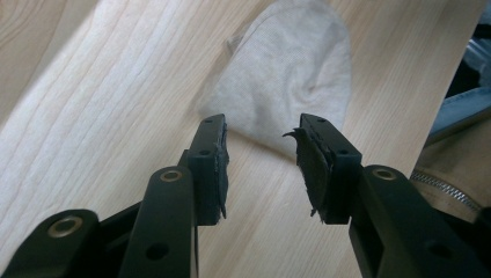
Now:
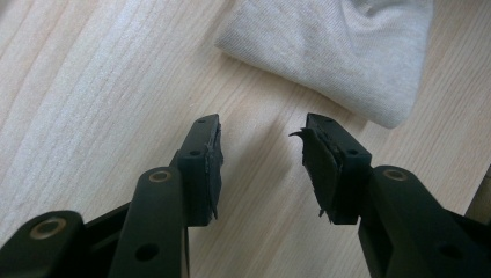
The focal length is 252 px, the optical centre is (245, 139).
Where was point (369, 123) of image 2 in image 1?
hidden
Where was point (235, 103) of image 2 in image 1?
hidden
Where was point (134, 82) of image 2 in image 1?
[142, 114]
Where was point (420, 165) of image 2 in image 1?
hidden
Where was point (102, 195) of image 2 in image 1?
[113, 198]
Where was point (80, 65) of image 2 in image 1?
[103, 101]
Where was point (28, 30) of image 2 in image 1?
[67, 76]
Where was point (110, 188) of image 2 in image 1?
[120, 193]
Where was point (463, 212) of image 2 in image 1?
hidden
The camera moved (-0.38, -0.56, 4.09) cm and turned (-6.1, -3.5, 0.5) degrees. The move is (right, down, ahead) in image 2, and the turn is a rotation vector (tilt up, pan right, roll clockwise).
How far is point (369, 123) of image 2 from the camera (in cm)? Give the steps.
In image 1: hidden, so can't triangulate
Estimated depth ≈ 12.7 cm
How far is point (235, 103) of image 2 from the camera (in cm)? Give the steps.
In image 1: hidden, so can't triangulate
Estimated depth ≈ 11.7 cm
